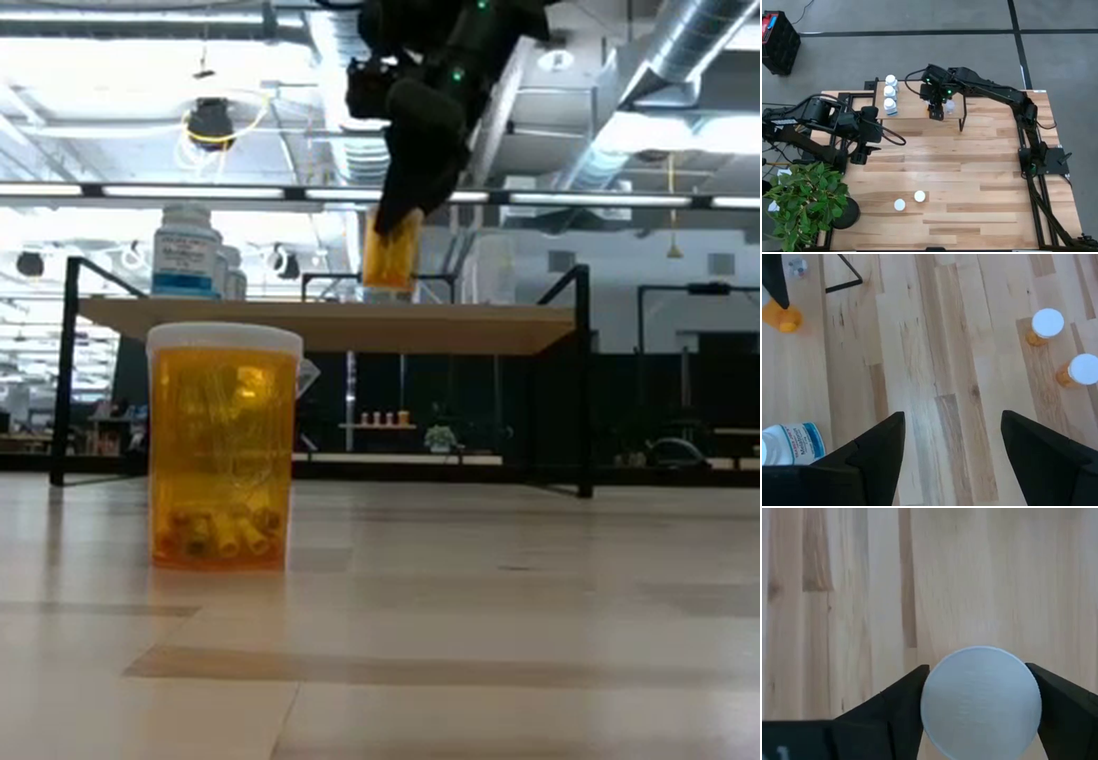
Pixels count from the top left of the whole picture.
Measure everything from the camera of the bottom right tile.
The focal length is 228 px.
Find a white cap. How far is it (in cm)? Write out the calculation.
Pixel: (935, 701)
Edge pixels: (921, 702), (1041, 702)
Size in the image = 1041 - 921 = 120 px
Real size ≈ 4.4 cm
Depth = focal length · real size / size in the image = 228 · 4.4 / 120 = 8.4 cm
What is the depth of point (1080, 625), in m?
0.186
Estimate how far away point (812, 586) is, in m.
0.310
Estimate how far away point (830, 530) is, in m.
0.322
